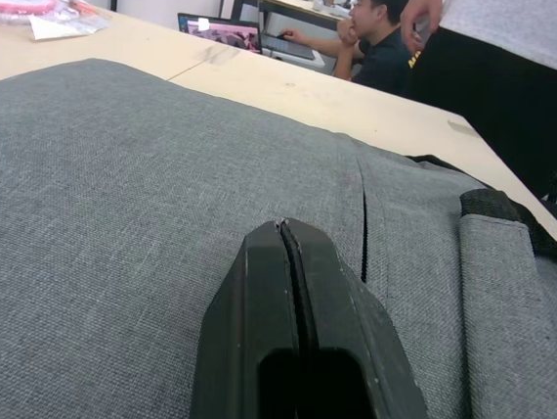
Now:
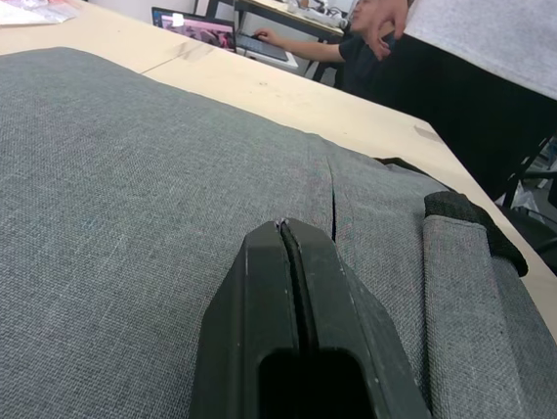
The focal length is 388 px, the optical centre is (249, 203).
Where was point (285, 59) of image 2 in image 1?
[312, 57]
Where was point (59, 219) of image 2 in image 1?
[93, 230]
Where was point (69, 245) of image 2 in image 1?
[104, 252]
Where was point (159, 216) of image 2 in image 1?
[190, 222]
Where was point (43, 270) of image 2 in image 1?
[81, 277]
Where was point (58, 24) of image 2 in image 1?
[89, 36]
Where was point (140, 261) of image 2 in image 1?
[172, 271]
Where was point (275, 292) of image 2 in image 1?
on the gripper
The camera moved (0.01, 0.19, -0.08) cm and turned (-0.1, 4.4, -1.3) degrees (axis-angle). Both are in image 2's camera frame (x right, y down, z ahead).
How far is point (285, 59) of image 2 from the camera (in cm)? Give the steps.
In image 1: (312, 57)
Lens distortion: small
Corrected for the turn = (312, 57) rotated by (0.1, -4.4, 1.3) degrees = (285, 59)
Shift in x = 285 - 285 = 0 px, too small to triangulate
Estimated depth: about 108.6 cm
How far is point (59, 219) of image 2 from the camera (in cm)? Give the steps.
In image 1: (93, 230)
Lens distortion: small
Corrected for the turn = (93, 230) rotated by (0.1, -4.4, 1.3) degrees = (57, 226)
Shift in y = 226 - 219 = 7 px, too small to triangulate
Estimated depth: about 10.4 cm
